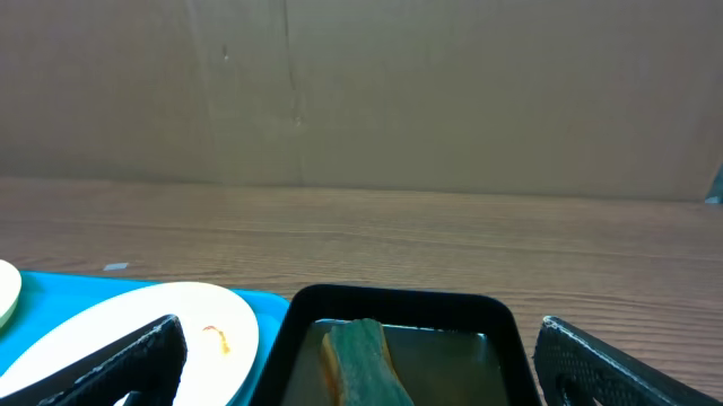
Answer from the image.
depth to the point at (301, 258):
0.451 meters
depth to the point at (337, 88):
0.561 meters
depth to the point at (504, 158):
0.580 meters
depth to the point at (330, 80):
0.557 meters
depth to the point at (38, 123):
0.652 meters
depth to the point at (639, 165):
0.559 meters
